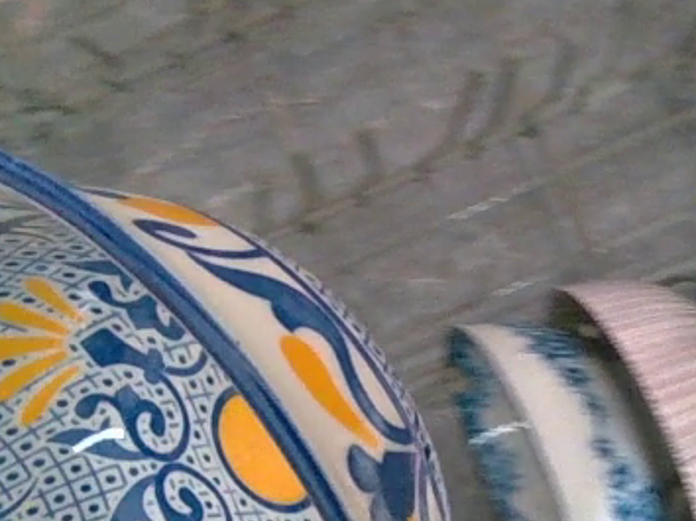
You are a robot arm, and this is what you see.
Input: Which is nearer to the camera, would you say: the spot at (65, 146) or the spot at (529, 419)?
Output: The spot at (529, 419)
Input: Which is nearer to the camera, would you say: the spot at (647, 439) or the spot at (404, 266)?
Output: The spot at (647, 439)
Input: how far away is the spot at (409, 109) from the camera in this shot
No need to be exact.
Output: 0.40m
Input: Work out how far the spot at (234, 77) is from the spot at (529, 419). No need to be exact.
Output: 0.27m
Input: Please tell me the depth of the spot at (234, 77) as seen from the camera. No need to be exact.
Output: 0.43m
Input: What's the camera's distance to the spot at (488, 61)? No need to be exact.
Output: 0.40m
